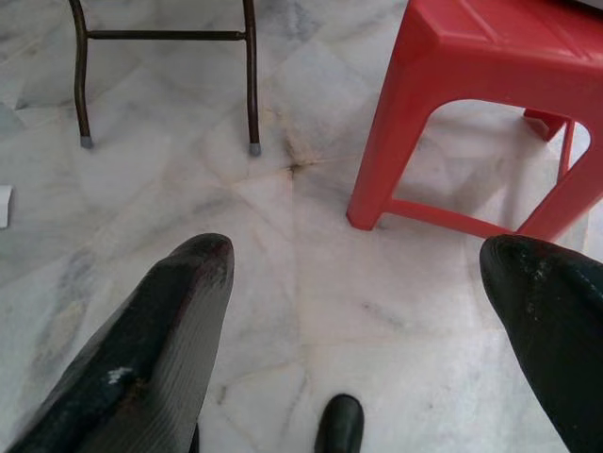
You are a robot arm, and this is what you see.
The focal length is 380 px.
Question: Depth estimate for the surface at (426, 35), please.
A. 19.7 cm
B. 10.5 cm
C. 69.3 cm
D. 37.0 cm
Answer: D

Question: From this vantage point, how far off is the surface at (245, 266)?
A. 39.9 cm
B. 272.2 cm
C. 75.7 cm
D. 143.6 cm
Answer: C

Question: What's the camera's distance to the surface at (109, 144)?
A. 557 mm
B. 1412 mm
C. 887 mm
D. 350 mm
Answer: C

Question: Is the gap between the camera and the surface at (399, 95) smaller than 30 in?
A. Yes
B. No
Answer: A

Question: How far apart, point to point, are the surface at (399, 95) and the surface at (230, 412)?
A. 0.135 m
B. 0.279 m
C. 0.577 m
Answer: C

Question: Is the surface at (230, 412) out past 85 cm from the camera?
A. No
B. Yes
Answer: A

